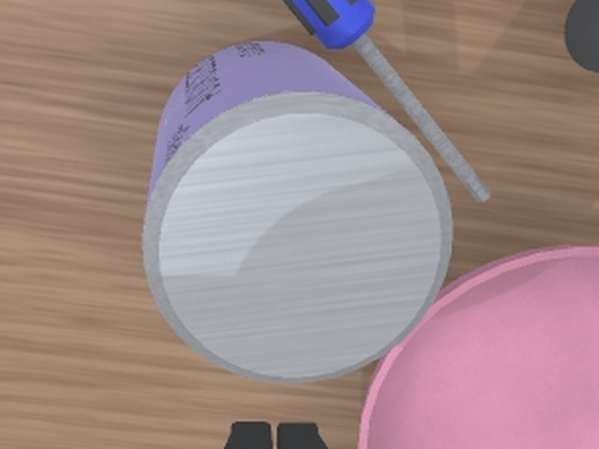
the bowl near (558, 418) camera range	13.5 in
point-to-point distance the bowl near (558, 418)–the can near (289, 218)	8.1 in
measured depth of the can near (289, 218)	7.4 in
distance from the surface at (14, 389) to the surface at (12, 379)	0.2 in
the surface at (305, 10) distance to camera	10.4 in
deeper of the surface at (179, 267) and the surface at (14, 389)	the surface at (14, 389)
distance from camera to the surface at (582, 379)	13.3 in
